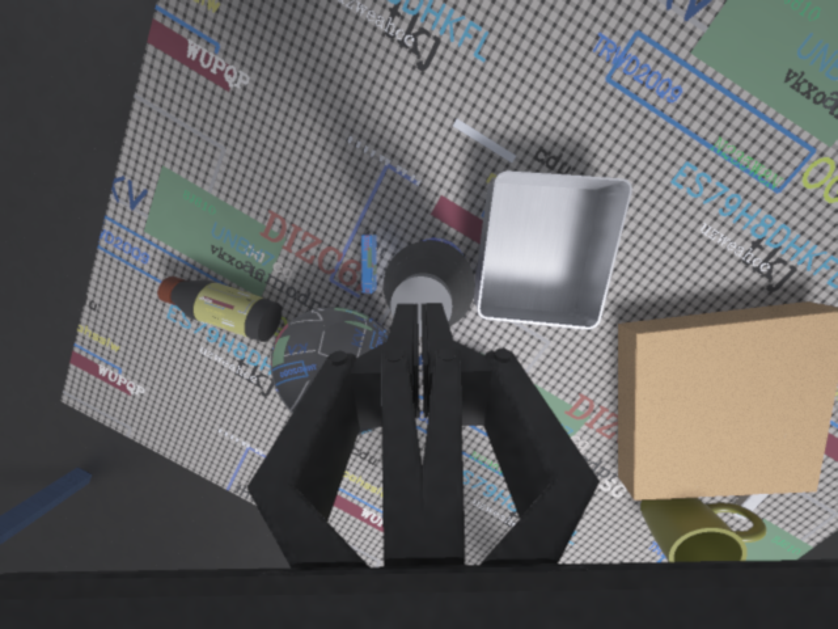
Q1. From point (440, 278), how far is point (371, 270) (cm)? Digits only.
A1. 15.3

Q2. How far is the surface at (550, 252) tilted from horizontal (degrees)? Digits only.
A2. 0

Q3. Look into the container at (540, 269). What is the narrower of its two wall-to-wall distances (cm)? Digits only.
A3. 10.4

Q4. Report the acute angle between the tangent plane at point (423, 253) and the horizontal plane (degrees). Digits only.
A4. 64

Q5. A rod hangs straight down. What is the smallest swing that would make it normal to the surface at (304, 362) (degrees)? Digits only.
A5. 55

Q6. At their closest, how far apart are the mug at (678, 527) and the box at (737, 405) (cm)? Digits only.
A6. 1.1

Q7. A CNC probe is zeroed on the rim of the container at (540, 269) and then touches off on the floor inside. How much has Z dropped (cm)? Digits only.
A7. 5.0

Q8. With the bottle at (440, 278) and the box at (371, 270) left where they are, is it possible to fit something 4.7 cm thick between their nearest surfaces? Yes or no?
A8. no

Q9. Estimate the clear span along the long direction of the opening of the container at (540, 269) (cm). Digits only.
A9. 12.1

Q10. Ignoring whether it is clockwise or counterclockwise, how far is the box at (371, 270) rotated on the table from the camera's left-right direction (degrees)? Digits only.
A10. 88

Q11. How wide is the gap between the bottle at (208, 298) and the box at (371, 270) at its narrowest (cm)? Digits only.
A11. 9.7

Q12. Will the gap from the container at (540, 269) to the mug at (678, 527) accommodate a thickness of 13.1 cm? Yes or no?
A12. yes

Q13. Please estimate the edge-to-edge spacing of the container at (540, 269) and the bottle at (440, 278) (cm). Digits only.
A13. 1.2

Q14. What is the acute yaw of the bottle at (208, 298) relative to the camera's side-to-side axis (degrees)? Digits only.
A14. 17

